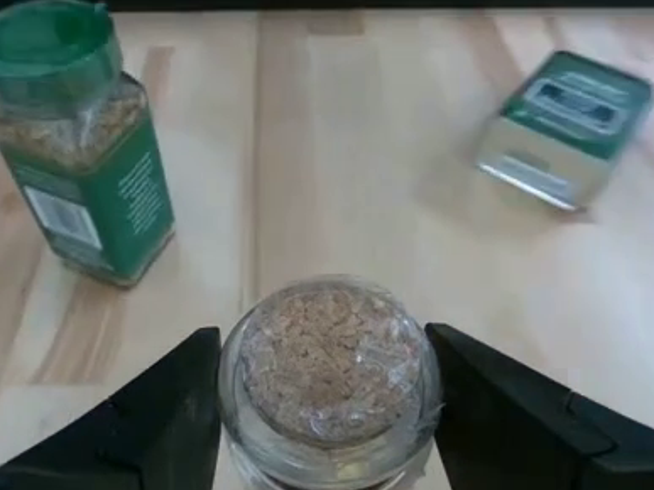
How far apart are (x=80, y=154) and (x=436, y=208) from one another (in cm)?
16.8

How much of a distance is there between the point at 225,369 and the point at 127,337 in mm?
144

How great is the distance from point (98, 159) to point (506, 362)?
145mm

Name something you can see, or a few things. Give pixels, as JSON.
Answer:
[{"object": "small glass jar", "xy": [328, 392]}]

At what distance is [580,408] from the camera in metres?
0.07

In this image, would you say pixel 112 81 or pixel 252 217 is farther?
pixel 252 217

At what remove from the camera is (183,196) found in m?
0.27

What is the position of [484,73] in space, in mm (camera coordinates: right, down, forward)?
(96, -106, 352)

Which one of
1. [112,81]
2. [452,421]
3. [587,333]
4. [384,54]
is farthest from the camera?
[384,54]

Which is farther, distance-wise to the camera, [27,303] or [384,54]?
[384,54]

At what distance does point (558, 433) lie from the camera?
2.68 inches

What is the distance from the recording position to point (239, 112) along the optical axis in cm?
31.3

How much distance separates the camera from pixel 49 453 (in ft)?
0.19

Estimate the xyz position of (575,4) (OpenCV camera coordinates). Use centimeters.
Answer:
(17.4, -16.9, 40.7)

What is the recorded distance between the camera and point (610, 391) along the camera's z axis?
0.22 meters

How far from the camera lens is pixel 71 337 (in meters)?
0.22

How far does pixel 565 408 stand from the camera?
0.07 m

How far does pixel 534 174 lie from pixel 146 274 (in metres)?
0.19
